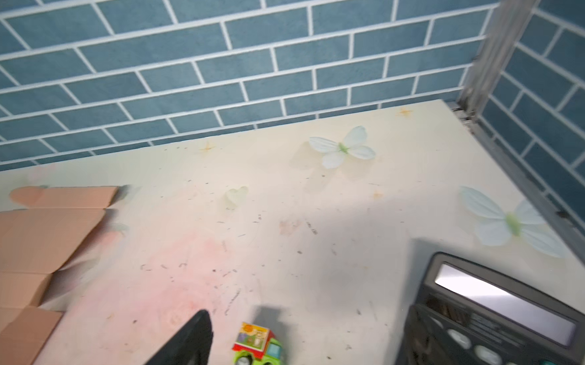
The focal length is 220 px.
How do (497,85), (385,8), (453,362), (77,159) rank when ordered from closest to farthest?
(453,362) < (385,8) < (497,85) < (77,159)

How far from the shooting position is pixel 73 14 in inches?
12.82

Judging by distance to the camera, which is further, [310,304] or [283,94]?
[283,94]

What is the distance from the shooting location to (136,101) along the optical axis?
416 mm

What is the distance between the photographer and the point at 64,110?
424 mm

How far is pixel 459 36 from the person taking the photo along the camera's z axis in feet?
1.190

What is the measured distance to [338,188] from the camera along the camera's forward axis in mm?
331

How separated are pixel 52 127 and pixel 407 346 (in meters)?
0.627

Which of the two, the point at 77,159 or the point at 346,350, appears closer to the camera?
the point at 346,350

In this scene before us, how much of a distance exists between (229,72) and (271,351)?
375mm

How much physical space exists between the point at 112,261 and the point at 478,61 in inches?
25.65

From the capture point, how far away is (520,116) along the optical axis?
349 millimetres

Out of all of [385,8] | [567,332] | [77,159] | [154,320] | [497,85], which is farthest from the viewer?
[77,159]

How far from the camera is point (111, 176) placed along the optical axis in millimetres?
431

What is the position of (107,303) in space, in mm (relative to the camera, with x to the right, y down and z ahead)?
(-223, 138, 279)

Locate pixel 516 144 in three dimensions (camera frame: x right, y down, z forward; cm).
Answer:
(38.1, -6.0, 36.2)

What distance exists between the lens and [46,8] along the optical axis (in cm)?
32.1

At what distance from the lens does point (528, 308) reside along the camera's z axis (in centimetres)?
17.4

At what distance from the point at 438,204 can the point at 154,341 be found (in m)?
0.371

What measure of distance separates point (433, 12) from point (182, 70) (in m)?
0.401

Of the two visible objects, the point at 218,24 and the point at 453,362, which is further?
the point at 218,24

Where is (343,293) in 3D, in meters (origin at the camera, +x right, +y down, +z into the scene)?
(0.056, 0.115, 0.241)

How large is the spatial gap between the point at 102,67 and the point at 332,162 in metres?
0.387
